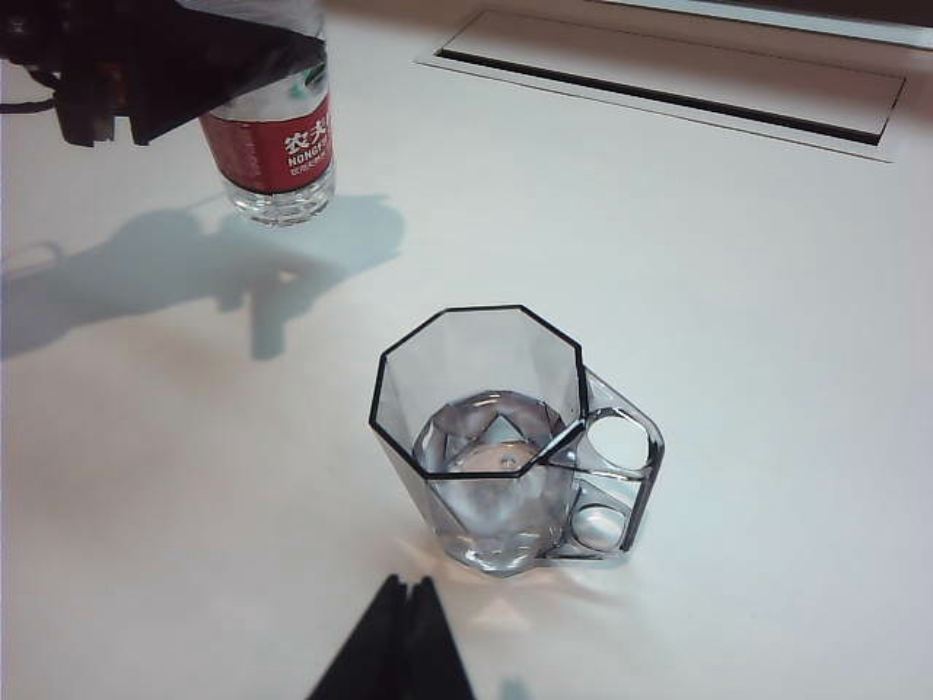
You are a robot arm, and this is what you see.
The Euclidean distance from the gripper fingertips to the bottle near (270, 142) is 273 mm.
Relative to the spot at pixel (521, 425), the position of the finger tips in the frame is lower.
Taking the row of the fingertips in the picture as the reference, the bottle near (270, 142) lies above it.
